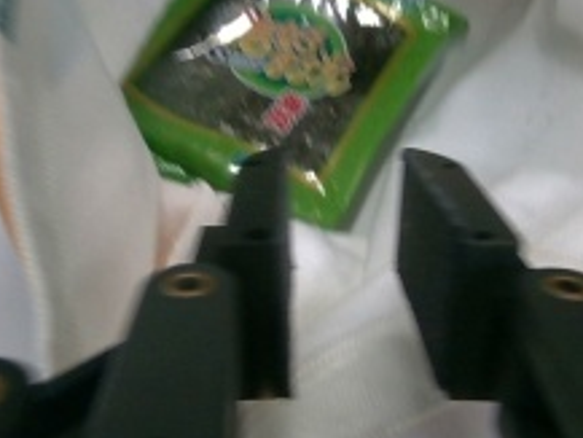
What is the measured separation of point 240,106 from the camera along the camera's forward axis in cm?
22.4

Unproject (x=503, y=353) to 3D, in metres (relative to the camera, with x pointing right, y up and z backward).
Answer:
(0.029, -0.019, -0.080)

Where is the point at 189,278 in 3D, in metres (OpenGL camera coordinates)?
(-0.013, -0.008, -0.077)

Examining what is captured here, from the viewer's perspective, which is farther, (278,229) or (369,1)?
(369,1)

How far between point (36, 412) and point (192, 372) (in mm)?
17

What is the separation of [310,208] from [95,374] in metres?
0.139

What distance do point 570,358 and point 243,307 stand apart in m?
0.042

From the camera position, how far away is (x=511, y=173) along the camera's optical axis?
7.89 inches

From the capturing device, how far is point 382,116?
0.227 meters

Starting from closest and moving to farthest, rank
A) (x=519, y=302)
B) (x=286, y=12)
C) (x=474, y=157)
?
(x=519, y=302) < (x=474, y=157) < (x=286, y=12)

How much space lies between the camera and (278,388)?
8.5 cm

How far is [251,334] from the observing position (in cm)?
8.3

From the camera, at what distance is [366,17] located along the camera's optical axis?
9.81 inches

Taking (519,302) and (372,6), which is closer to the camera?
(519,302)

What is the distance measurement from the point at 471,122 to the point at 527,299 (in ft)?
0.556

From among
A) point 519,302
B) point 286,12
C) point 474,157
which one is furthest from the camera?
point 286,12

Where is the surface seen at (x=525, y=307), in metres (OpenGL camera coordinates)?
(0.029, -0.011, -0.071)

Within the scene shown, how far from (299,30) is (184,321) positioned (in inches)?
7.80

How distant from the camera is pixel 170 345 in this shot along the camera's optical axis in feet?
0.214

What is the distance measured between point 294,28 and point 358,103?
45 mm

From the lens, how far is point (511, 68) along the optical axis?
0.241 m

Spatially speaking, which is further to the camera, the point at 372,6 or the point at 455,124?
the point at 372,6

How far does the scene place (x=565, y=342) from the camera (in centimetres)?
6.3
